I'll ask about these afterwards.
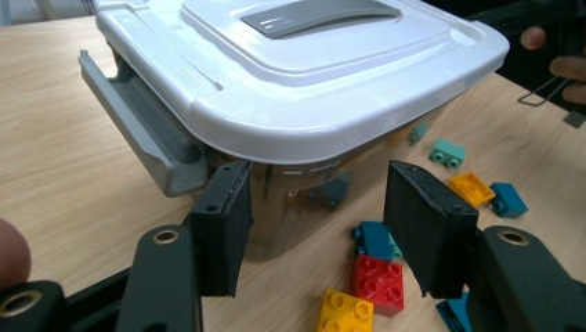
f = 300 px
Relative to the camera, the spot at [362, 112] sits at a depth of 13 cm.
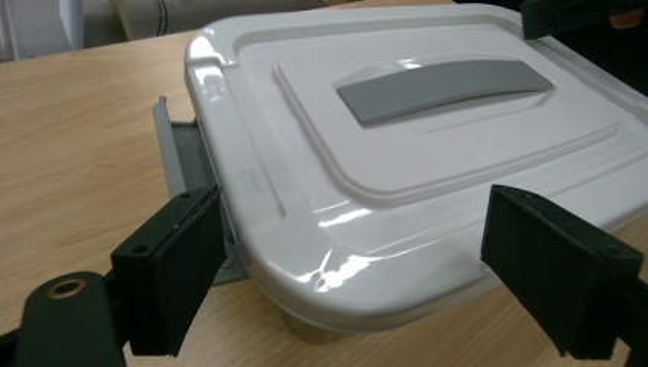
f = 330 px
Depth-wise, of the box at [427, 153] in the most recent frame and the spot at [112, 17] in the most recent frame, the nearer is the box at [427, 153] in the most recent frame.
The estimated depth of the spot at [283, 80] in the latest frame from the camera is 17 cm.
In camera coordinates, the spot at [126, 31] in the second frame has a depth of 142 cm.
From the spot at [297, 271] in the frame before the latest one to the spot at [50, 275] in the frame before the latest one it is 16 cm.
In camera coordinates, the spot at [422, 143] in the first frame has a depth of 34 cm.
